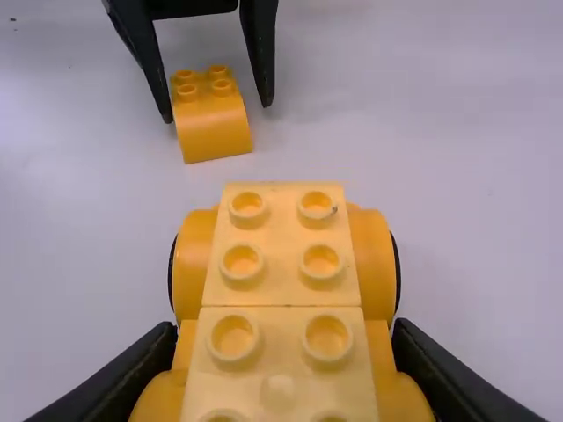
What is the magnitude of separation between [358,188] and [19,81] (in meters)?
0.227

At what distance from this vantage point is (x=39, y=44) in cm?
25.9

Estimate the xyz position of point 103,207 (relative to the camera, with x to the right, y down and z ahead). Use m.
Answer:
(-0.075, -0.003, 0.144)

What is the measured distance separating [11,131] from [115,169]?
75 mm

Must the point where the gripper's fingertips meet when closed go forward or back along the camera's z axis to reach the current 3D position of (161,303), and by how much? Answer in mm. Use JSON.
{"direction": "forward", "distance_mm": 19}

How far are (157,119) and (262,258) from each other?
0.143 m

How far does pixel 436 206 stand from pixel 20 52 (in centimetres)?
30.0

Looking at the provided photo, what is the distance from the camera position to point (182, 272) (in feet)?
0.278

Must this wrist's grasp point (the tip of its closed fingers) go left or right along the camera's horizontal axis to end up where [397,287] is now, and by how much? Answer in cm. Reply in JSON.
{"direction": "right", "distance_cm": 3.1}

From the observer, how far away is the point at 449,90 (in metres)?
0.198

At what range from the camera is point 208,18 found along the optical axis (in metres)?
0.286

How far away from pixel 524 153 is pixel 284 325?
0.154 meters

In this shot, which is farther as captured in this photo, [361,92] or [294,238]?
[361,92]

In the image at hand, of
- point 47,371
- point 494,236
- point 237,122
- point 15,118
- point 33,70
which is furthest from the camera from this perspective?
point 33,70

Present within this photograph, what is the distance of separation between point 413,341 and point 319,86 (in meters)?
0.165

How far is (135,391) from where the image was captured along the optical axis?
0.069 m

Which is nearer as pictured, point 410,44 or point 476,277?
point 476,277

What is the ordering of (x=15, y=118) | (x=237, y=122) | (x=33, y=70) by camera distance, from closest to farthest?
(x=237, y=122)
(x=15, y=118)
(x=33, y=70)

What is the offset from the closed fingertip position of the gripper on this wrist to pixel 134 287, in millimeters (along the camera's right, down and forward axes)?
(-52, -10, 23)

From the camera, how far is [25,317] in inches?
4.38

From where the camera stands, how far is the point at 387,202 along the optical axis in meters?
0.141

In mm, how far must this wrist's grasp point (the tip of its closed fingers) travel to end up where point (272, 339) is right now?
31

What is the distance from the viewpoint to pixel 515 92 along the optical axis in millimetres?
195

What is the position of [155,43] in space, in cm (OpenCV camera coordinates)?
(-5.6, -7.5, 15.0)

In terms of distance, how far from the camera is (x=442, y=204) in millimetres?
140

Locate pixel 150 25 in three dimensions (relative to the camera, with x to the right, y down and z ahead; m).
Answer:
(-0.057, -0.083, 0.149)

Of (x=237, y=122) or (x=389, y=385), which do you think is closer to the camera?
(x=389, y=385)
